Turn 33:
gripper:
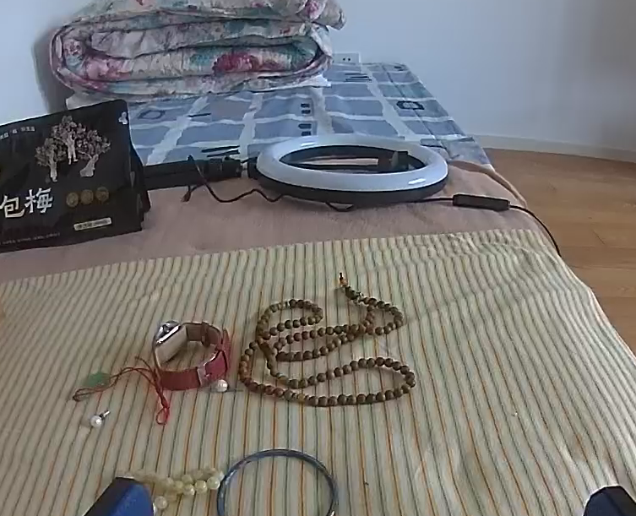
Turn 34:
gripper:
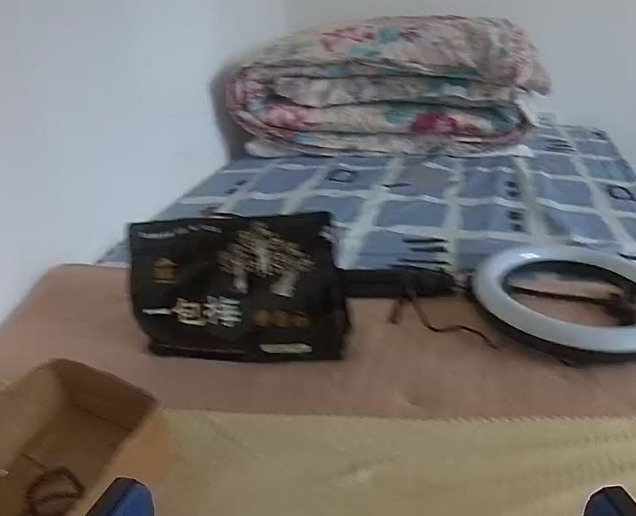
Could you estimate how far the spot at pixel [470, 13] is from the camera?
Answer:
Around 1428 mm
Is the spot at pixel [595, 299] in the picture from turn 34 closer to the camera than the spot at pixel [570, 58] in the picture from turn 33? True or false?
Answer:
True
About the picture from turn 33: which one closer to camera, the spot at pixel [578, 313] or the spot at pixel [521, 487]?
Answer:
The spot at pixel [521, 487]
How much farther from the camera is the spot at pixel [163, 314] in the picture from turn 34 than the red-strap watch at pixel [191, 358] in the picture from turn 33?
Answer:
169 mm
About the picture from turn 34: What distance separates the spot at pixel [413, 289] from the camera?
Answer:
Around 615 mm
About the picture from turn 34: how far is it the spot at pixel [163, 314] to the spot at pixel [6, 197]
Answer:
Around 375 mm
